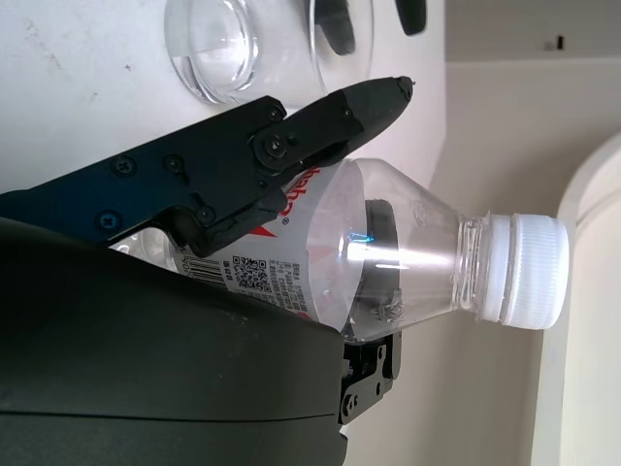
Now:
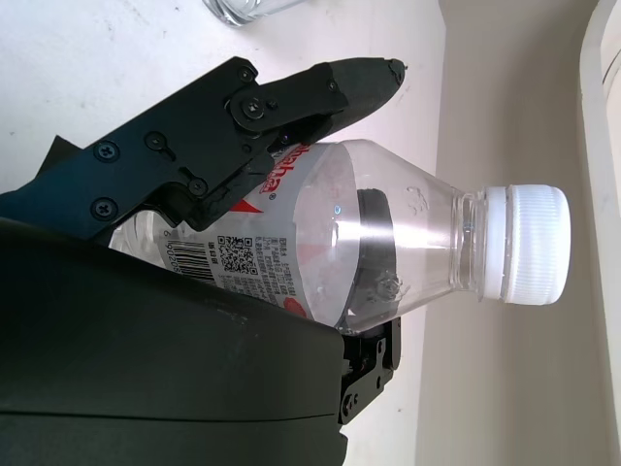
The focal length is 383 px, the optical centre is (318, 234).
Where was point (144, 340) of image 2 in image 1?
on the gripper
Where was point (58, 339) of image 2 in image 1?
on the gripper
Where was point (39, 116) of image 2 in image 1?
out of view
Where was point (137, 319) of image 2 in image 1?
on the gripper
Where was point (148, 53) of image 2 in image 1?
[83, 107]
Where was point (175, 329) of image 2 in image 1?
on the gripper
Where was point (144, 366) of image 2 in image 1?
on the gripper
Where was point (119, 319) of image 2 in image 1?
on the gripper
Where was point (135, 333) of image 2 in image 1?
on the gripper
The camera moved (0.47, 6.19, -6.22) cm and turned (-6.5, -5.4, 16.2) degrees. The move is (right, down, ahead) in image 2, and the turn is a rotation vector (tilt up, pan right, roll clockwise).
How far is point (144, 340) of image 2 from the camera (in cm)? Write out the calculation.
In image 1: it moves with the camera, so can't triangulate
Depth ~ 5.5 cm
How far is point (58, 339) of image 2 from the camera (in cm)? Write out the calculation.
In image 1: it moves with the camera, so can't triangulate
Depth ~ 4.7 cm
